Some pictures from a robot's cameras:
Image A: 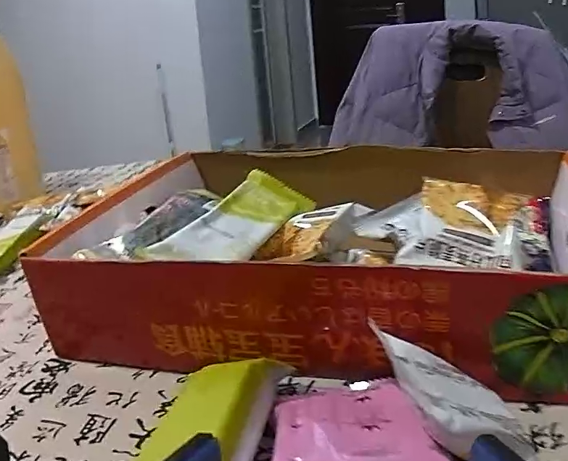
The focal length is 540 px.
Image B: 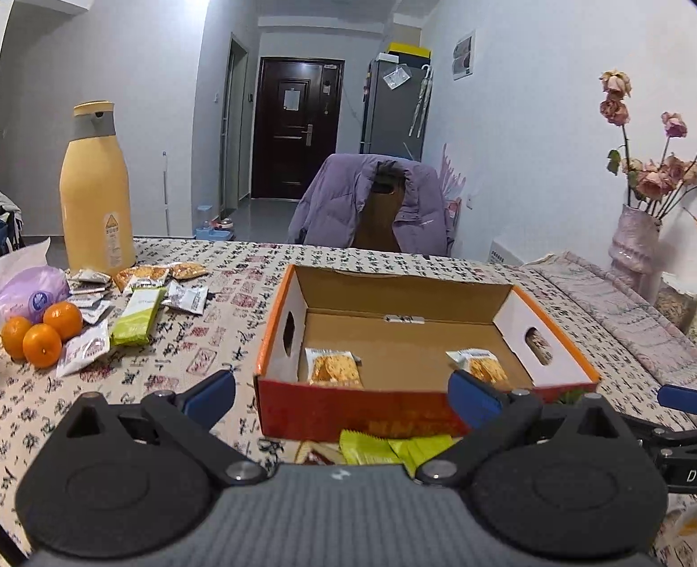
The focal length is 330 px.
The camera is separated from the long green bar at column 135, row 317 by 14.2 inches.
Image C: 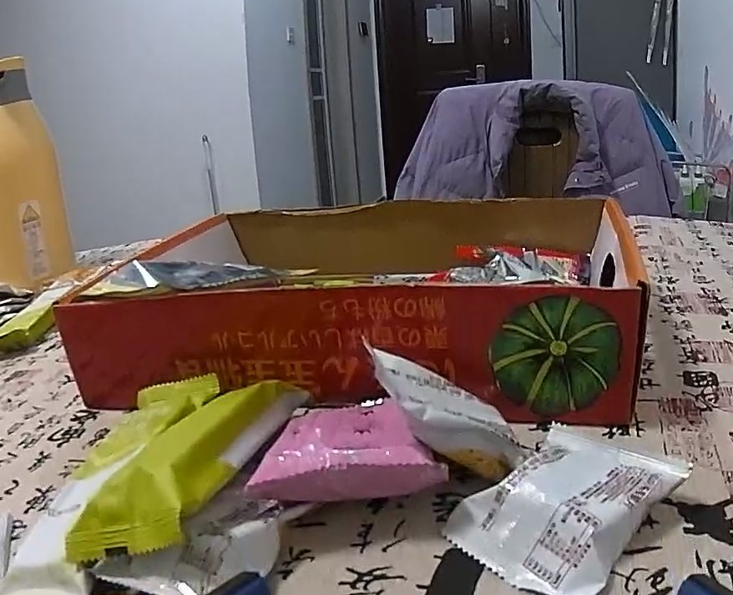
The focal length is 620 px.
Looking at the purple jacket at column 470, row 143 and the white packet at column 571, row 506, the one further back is the purple jacket.
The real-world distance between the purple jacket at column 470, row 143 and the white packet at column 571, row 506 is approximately 46.1 inches.
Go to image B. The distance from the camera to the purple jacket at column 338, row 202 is 47.7 inches.
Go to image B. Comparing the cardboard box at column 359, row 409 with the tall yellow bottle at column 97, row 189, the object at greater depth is the tall yellow bottle.
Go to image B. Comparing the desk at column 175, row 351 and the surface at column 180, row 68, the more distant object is the surface at column 180, row 68.
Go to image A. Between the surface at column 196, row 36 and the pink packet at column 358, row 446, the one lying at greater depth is the surface at column 196, row 36.
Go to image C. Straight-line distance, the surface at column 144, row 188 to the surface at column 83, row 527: 124.1 inches.
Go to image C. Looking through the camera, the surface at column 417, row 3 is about 178.4 inches away.
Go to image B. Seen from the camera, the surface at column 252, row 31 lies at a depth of 129.3 inches.
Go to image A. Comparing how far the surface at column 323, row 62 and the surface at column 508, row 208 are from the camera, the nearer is the surface at column 508, row 208.
